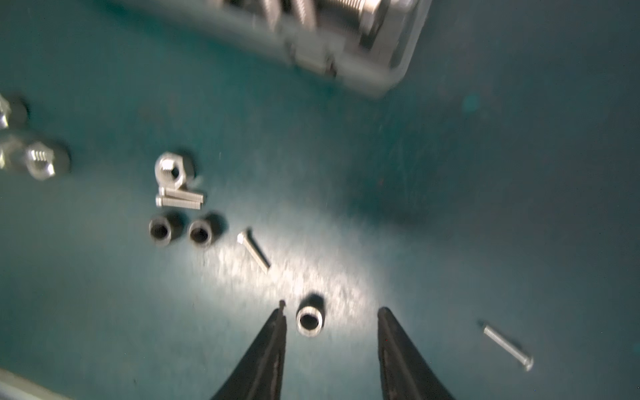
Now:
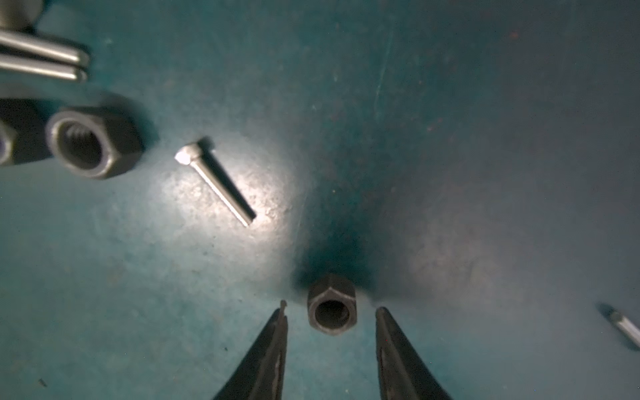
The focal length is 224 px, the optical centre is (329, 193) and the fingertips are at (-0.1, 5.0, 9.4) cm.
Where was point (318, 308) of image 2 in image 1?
[302, 318]
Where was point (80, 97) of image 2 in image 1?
[199, 213]
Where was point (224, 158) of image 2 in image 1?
[258, 236]
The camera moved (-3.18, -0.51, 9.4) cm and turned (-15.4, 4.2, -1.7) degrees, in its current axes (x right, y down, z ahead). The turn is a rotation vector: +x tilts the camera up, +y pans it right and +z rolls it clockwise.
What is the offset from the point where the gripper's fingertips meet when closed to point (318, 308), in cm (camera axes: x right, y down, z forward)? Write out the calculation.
In image 1: (302, 318)
Lens distortion: small, but non-square pixels can throw off triangulation
Depth by eye ≈ 9.9 cm
Right of the camera ≈ -0.5 cm
Down from the camera ≈ 4.8 cm
From the fingertips = (right, down, depth) − fingertips = (-0.5, 4.8, 9.9) − (-0.1, 5.0, 9.4) = (-0.4, -0.2, 0.5) cm
Between the fingers? maybe
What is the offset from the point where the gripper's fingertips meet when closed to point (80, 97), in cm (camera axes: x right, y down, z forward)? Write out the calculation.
In image 1: (199, 213)
Lens distortion: small
With the camera's turn undone = (199, 213) rotated by (15.4, -4.2, 1.7) degrees = (174, 147)
Shift in x = 174 − 80 = 94 px
Pixels from centre = 174 − 329 = -155 px
Depth = (focal length × move right − pixels from centre × move ahead) / shift = (224 × (-3.18) − (-155) × 9.4) / 94 = (-712.32 − (-1457)) / 94 = 744.68 / 94 = 7.9 cm
Right of the camera ≈ -8.8 cm
Down from the camera ≈ -3.2 cm
From the fingertips = (right, down, depth) − fingertips = (-8.8, -3.2, 7.9) − (-0.1, 5.0, 9.4) = (-8.7, -8.2, -1.5) cm
Between the fingers? no
